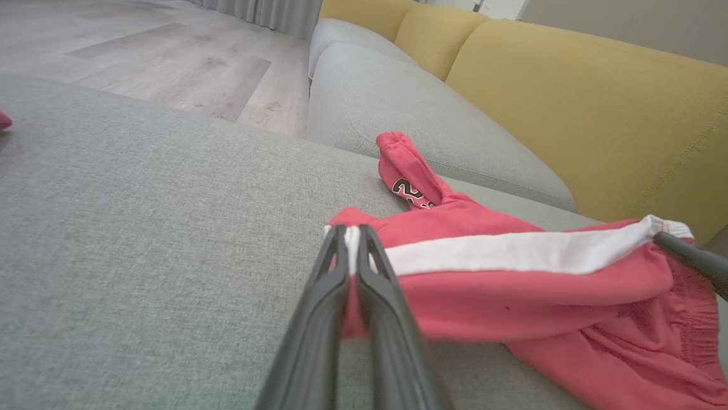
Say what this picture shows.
A gripper is at a crumpled red garment with a white stripe, lying on a grey surface beside a grey and yellow sofa.
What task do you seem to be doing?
I seem to be handling a piece of clothing on a sofa, perhaps to fold or straighten it.
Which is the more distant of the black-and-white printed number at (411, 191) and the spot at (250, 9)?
the spot at (250, 9)
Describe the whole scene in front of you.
A red garment with a white stripe lies crumpled on a grey fabric surface, with a gripper at its near end and another dark tool touching it on the right. Behind it are grey seat cushions and yellow backrests. Pale wood-look flooring and a grey curtain are visible in the background.
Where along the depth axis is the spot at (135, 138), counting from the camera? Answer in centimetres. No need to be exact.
about 23 centimetres
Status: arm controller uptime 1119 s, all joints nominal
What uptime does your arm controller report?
1119 s
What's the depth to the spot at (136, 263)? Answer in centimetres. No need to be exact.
about 14 centimetres
